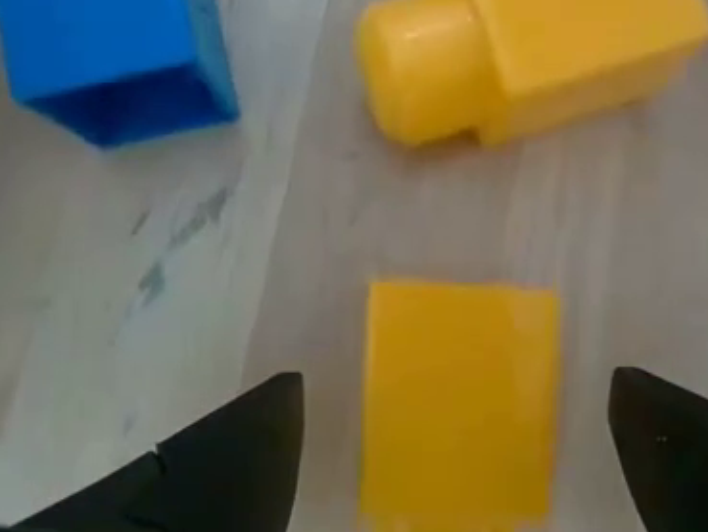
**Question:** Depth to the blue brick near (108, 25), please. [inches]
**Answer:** ~4.0 inches

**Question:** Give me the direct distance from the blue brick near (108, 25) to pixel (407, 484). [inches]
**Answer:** ~3.4 inches

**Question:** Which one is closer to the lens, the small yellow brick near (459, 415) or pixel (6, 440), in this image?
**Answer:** the small yellow brick near (459, 415)

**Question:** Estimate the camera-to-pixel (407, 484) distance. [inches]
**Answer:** ~3.7 inches

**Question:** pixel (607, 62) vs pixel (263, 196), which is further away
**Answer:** pixel (263, 196)

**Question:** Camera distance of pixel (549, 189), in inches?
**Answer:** ~5.0 inches

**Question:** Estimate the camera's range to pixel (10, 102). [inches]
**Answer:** ~5.3 inches

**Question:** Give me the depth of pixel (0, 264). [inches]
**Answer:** ~5.2 inches

